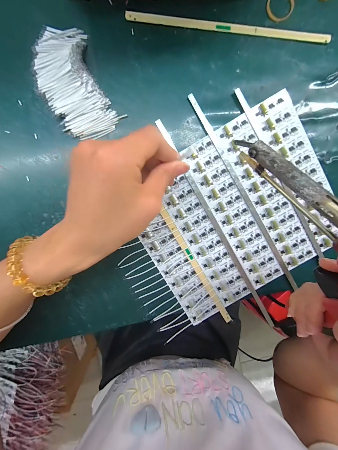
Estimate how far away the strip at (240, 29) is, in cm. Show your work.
Edge pixels: (125, 16), (330, 39)
Actual size: about 22.8 cm
Size in the image = sqrt((330 - 125)^2 + (39 - 16)^2) = 206 px
Focal length: about 180 px
Depth = focal length * actual size / size in the image = 180 * 22.8 / 206 = 19.9 cm
